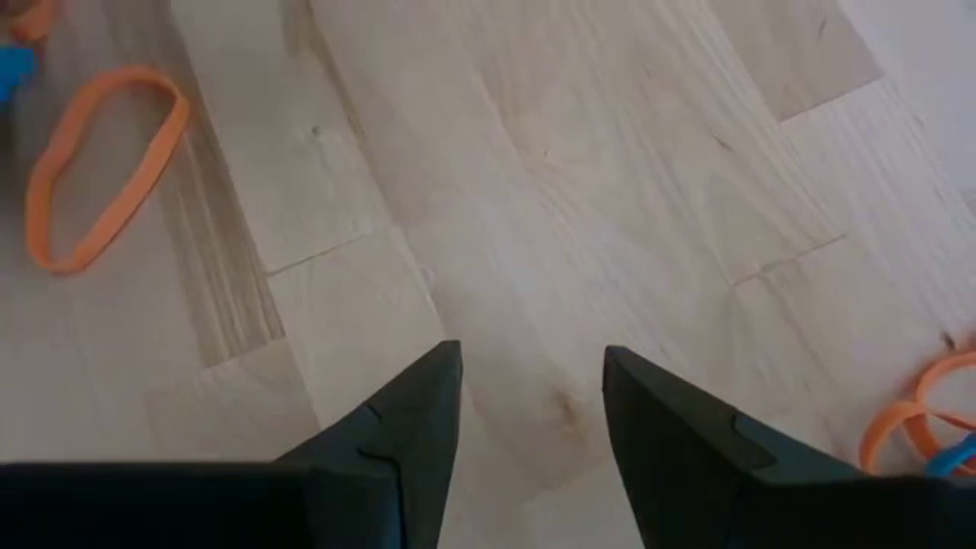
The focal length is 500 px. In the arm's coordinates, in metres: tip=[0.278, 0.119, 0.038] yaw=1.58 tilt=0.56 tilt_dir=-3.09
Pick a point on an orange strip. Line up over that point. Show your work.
Orange strip: at (113, 81)
Spot straight below the gripper: (529, 366)
Gap right in the image ≈ -0.146 m
Gap up in the image ≈ 0.099 m
Image right, in the arm's axes = (cos(yaw), sin(yaw)) = (cos(1.58), sin(1.58)) = (-0.009, 1.000)
Image up, in the arm's axes = (-sin(yaw), cos(yaw)) = (-1.000, -0.009)
Move = gap right · image right + gap up · image up = -0.146 · (-0.009, 1.000) + 0.099 · (-1.000, -0.009) = (-0.098, -0.147) m
Target = tip + move = (0.278, 0.119) + (-0.098, -0.147) = (0.180, -0.028) m
Distance to move = √((-0.098)² + (-0.147)²) = 0.177 m
Lined up already (within 0.02 m)? 0.177 ≥ 0.02, so no
